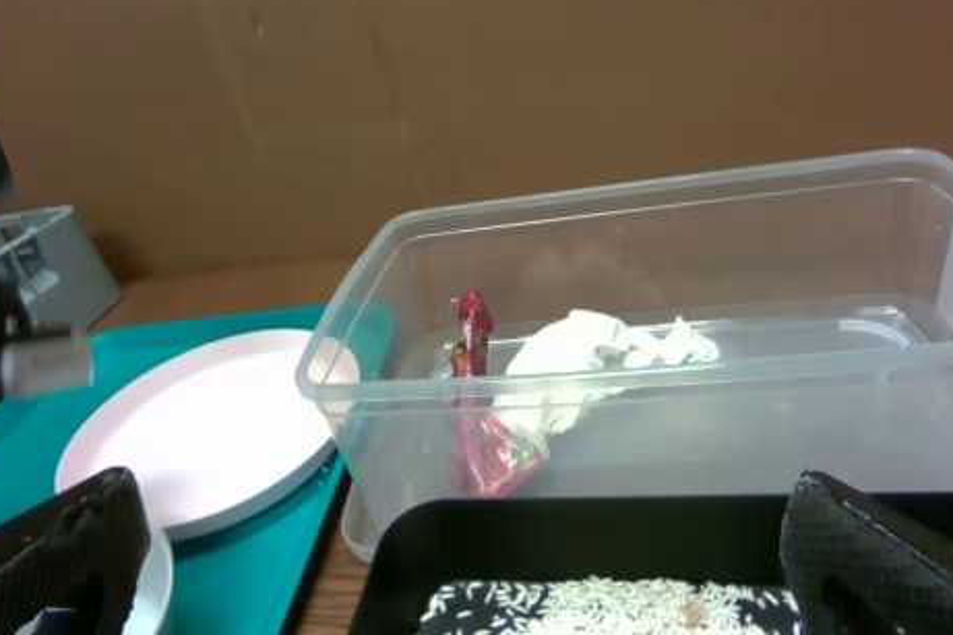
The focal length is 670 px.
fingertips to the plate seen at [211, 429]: 14.9 inches
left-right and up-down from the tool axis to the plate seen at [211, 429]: left 6.4 inches; down 8.1 inches
